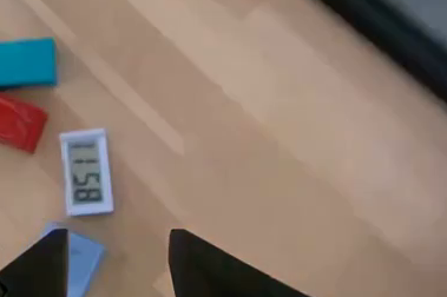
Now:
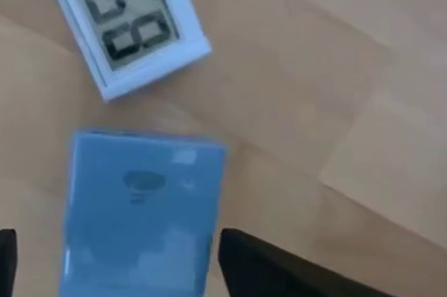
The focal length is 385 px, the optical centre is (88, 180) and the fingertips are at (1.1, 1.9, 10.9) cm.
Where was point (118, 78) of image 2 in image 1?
[74, 208]
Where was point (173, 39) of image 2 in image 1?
[100, 200]
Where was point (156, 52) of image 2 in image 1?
[92, 203]
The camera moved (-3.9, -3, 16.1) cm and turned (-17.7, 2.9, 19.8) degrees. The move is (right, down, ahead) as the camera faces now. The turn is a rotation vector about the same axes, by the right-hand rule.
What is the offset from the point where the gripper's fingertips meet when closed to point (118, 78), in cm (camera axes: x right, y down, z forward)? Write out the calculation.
In image 1: (74, 208)
Lens distortion: small
Corrected for the turn = (74, 208) rotated by (17.7, -2.9, -19.8) degrees = (44, 96)
Shift in x = 44 − 118 = -74 px
Pixels from centre = 44 − 88 = -44 px
Depth = (focal length × move right − pixels from centre × move ahead) ÷ shift = (385 × (-3.9) − (-44) × 16.1) ÷ (-74) = (-1501.5 − (-708.4)) ÷ (-74) = -793.1 ÷ (-74) = 10.7 cm
Right of the camera = (x − centre x) × depth ÷ focal length = (118 − 88) × 10.7 ÷ 385 = 0.8 cm
Down from the camera = (y − centre y) × depth ÷ focal length = (78 − 180) × 10.7 ÷ 385 = -2.8 cm
Offset = (right, down, depth) − fingertips = (0.8, -2.8, 10.7) − (1.1, 1.9, 10.9) = (-0.3, -4.7, -0.2) cm
Is that point where the fingertips would close? no
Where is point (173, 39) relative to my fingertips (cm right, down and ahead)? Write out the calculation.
In image 1: (100, 200)
Lens distortion: small
Corrected for the turn = (100, 200) rotated by (17.7, -2.9, -19.8) degrees = (66, 79)
Shift in x = 66 − 173 = -107 px
Pixels from centre = 66 − 88 = -22 px
Depth = (focal length × move right − pixels from centre × move ahead) ÷ shift = (385 × (-3.9) − (-22) × 16.1) ÷ (-107) = (-1501.5 − (-354.2)) ÷ (-107) = -1147.3 ÷ (-107) = 10.7 cm
Right of the camera = (x − centre x) × depth ÷ focal length = (173 − 88) × 10.7 ÷ 385 = 2.4 cm
Down from the camera = (y − centre y) × depth ÷ focal length = (39 − 180) × 10.7 ÷ 385 = -3.9 cm
Offset = (right, down, depth) − fingertips = (2.4, -3.9, 10.7) − (1.1, 1.9, 10.9) = (1.3, -5.8, -0.2) cm
Is that point where the fingertips would close? no
